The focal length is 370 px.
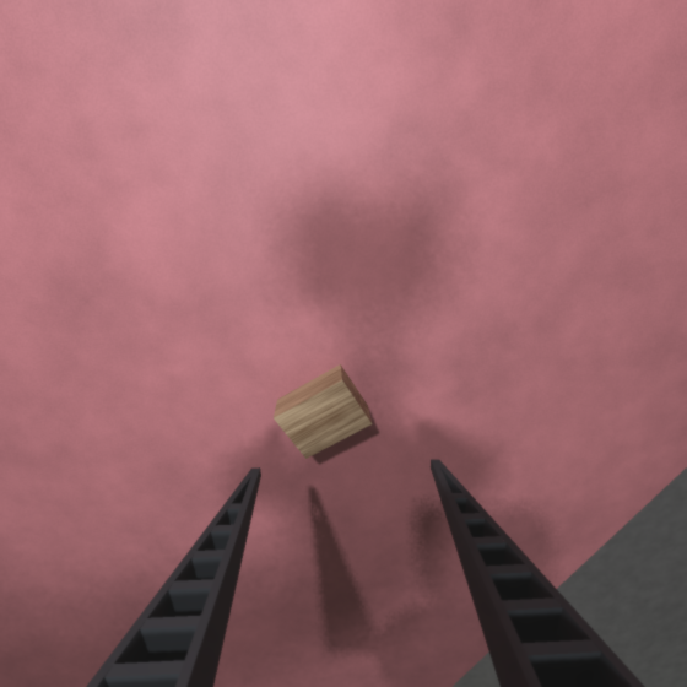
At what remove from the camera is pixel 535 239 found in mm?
192

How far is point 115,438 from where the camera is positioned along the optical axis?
223 millimetres

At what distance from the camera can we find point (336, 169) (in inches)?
6.86

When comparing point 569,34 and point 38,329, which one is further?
point 38,329

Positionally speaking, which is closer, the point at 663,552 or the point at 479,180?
the point at 479,180

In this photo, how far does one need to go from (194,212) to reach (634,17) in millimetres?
214

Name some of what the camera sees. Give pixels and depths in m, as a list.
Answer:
- block (322, 412): 0.201 m

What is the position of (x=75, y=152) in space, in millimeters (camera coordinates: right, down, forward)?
(-121, -86, 166)

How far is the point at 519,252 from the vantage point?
19.4 cm

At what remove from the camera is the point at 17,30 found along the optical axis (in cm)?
14.8

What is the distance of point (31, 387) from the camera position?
207 mm

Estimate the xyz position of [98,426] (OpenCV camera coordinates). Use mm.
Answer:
(-147, 50, 219)

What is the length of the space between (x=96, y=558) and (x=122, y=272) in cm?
21.2

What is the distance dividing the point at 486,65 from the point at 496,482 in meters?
0.242

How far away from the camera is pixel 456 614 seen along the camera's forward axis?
30.6 cm

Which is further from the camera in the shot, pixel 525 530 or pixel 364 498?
pixel 525 530

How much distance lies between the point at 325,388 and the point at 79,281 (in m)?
0.138

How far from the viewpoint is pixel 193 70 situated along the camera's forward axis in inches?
6.17
